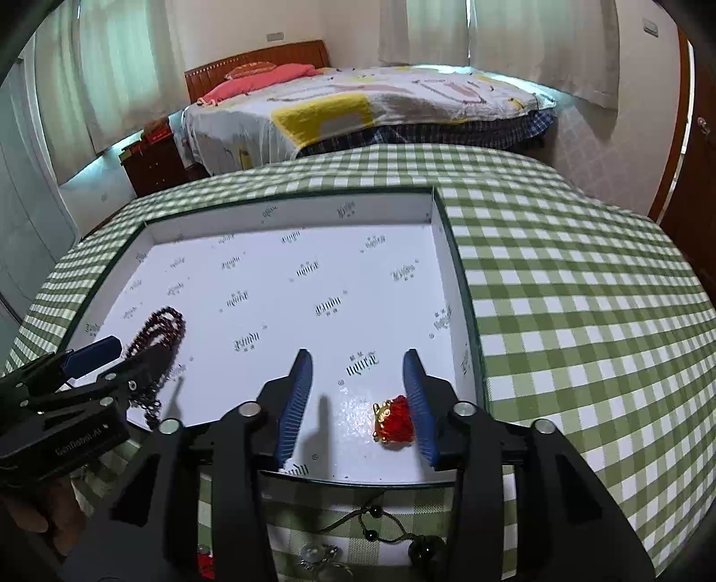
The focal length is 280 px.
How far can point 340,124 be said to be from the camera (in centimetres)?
49.0

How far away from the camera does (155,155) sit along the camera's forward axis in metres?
1.430

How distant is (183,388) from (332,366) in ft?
0.336

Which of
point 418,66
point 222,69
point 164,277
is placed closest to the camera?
point 164,277

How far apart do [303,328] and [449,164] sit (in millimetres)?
336

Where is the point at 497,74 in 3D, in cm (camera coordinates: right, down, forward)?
(76.9, -118.1, 102.7)

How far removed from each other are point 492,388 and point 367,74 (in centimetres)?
138.8

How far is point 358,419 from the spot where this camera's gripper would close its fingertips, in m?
0.030

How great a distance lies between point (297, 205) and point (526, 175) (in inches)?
13.59

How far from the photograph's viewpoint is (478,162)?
369 millimetres

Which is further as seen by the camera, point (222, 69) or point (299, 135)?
point (222, 69)

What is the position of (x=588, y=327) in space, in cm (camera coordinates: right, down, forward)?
(16.7, 2.8, 14.7)

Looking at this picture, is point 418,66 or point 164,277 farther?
point 418,66

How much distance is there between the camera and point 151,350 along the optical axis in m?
0.124

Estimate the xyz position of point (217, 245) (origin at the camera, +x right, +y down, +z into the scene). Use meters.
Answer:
(-0.140, -0.044, 0.248)

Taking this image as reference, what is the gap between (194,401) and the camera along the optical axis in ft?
0.459

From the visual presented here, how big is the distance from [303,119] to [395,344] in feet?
1.549

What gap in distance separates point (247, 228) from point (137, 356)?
6.70 inches

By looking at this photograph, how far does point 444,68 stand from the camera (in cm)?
125.3

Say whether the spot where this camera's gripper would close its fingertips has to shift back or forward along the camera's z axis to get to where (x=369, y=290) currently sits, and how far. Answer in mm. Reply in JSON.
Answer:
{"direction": "forward", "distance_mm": 59}

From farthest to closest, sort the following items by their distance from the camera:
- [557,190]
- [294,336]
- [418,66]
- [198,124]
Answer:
[418,66] → [198,124] → [557,190] → [294,336]

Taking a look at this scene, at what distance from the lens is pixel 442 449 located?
0.210ft

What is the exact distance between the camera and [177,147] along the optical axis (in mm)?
1619

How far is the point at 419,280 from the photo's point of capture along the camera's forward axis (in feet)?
0.622

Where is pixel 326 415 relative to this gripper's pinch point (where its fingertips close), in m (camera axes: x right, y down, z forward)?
(-0.017, 0.029, 0.004)

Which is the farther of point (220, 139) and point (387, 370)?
point (220, 139)

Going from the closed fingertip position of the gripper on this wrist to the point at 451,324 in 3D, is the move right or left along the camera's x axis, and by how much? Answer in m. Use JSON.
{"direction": "right", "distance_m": 0.055}
